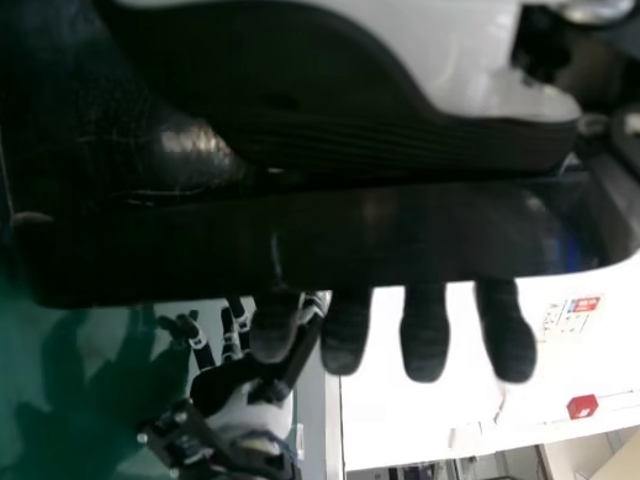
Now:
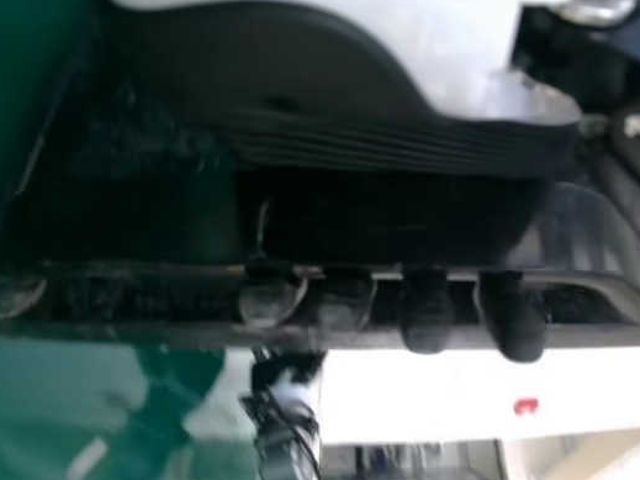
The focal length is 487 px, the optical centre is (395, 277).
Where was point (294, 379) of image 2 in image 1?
[254, 395]
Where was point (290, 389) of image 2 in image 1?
[247, 411]
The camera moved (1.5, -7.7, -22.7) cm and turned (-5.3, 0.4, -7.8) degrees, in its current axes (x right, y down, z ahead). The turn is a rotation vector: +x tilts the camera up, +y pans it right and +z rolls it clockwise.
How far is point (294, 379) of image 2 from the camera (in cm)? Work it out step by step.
In image 1: (254, 395)
Lens distortion: too large to triangulate
Depth by eye ≈ 50.6 cm
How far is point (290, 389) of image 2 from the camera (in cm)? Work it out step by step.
In image 1: (247, 411)
Lens distortion: too large to triangulate
Depth by eye ≈ 49.3 cm
